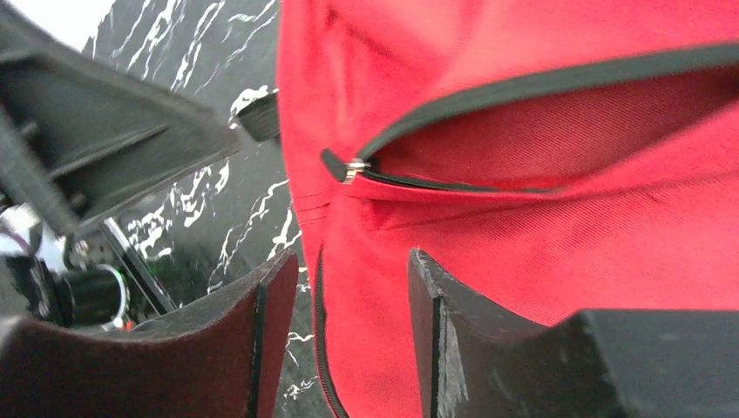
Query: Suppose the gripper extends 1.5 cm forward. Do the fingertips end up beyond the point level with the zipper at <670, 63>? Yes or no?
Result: no
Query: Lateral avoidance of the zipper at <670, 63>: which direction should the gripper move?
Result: left
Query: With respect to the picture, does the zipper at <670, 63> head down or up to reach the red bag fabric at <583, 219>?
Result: down
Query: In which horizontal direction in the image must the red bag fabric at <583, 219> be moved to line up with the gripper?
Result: left
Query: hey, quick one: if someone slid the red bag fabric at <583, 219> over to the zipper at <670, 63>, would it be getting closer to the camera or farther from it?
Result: closer
